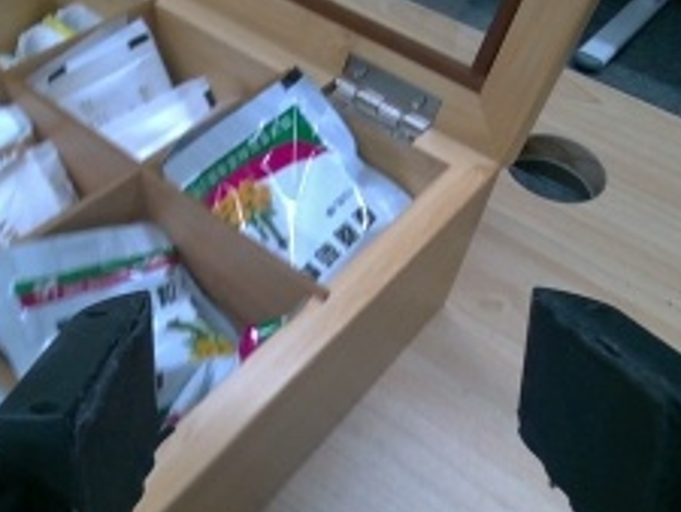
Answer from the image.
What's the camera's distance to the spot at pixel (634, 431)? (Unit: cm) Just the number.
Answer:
7.5
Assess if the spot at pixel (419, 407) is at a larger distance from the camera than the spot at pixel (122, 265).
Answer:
yes
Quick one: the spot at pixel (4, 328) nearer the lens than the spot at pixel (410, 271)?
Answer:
yes
